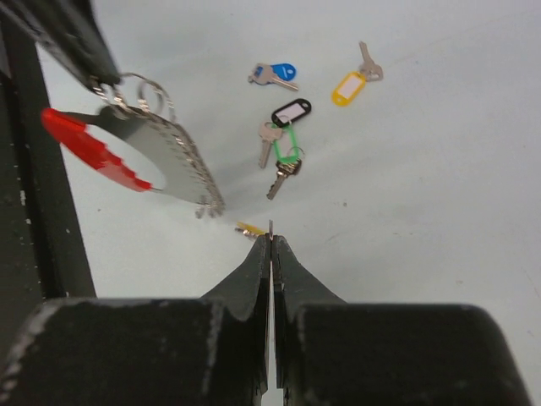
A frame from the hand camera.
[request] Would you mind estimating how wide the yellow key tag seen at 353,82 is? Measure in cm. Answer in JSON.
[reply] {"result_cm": 2}
